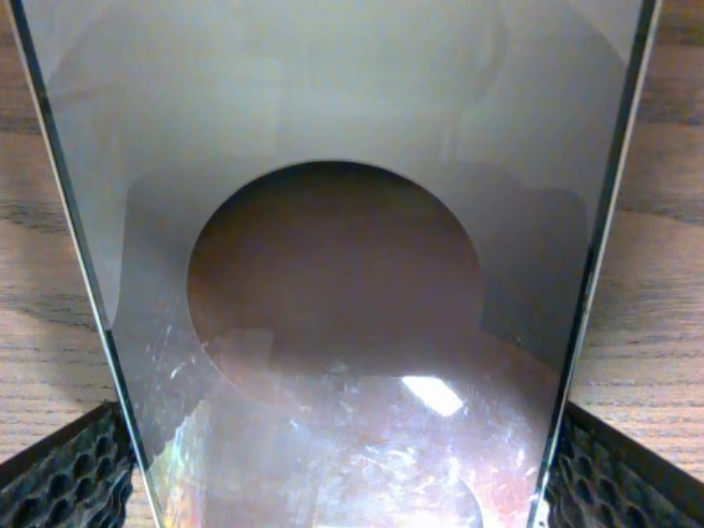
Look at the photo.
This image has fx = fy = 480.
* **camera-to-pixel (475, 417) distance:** 3.5 in
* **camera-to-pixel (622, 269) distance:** 3.3 in
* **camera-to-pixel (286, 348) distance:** 3.2 in
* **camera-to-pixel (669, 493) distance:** 2.7 in
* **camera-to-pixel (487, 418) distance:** 3.5 in
